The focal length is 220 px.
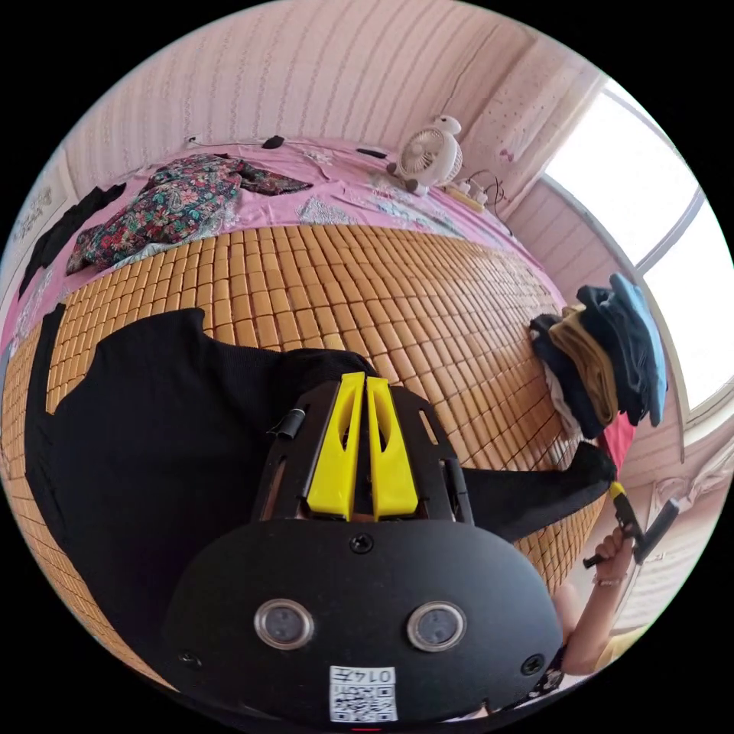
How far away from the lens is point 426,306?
0.330 metres

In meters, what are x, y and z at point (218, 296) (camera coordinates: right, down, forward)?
(-0.199, -0.100, 0.227)

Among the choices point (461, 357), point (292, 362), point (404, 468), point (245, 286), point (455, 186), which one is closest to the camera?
point (404, 468)

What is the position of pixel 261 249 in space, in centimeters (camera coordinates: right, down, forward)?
(-17.2, -19.4, 28.0)

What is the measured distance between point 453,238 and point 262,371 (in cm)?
58.1

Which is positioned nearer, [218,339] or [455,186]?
[218,339]

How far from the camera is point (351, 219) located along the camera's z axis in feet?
1.280

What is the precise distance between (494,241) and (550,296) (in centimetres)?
29.0

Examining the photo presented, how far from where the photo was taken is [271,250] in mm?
285

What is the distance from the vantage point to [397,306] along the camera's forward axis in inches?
12.19

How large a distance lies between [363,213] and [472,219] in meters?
0.533

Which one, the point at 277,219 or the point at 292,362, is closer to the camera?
the point at 292,362

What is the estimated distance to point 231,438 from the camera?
0.558ft

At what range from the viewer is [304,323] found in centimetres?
25.0

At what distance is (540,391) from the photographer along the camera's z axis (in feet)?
1.134

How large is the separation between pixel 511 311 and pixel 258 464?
54.6 cm

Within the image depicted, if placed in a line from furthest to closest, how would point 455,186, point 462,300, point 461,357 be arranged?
point 455,186
point 462,300
point 461,357

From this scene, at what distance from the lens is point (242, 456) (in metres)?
0.168

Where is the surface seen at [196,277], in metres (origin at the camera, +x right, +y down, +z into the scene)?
(-0.250, -0.136, 0.229)

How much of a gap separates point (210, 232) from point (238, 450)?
14.75 inches

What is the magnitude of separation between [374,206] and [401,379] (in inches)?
18.54

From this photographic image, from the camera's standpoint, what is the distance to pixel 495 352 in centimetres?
34.1

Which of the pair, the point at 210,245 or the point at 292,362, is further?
the point at 210,245
